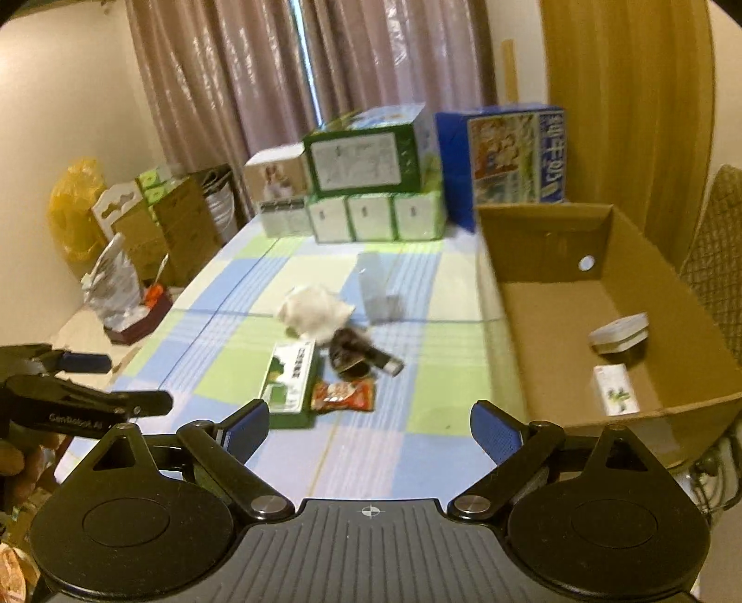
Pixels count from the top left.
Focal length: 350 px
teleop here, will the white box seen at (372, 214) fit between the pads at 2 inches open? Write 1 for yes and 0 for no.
0
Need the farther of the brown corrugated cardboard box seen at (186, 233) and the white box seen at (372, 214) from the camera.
the brown corrugated cardboard box
